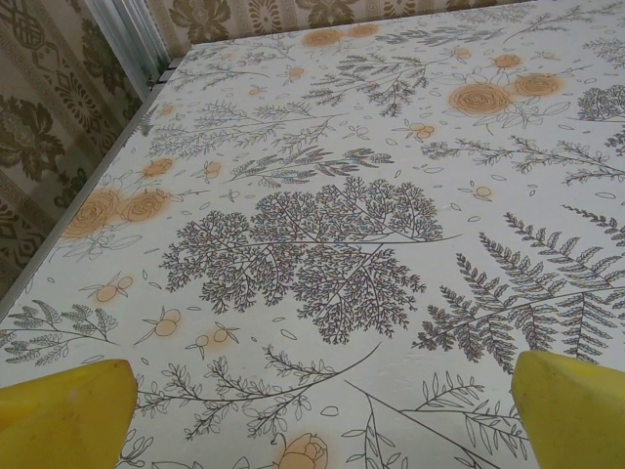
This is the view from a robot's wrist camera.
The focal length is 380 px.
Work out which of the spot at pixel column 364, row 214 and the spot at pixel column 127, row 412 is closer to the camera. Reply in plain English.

Measured from the camera, the closer of the spot at pixel column 364, row 214 and the spot at pixel column 127, row 412 is the spot at pixel column 127, row 412.

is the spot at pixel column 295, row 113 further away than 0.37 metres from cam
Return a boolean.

false

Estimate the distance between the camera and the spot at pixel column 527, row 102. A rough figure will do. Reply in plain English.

The distance between the lens and the spot at pixel column 527, row 102 is 0.25 metres.

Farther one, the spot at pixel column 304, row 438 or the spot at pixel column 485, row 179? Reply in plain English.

Between the spot at pixel column 304, row 438 and the spot at pixel column 485, row 179, the one lying at greater depth is the spot at pixel column 485, row 179.

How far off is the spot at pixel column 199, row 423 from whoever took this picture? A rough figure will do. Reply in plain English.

The z-distance from the camera to the spot at pixel column 199, row 423 is 0.16 metres.

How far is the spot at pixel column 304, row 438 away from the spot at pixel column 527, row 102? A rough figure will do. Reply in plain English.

The spot at pixel column 527, row 102 lies at a distance from the spot at pixel column 304, row 438 of about 0.25 metres.

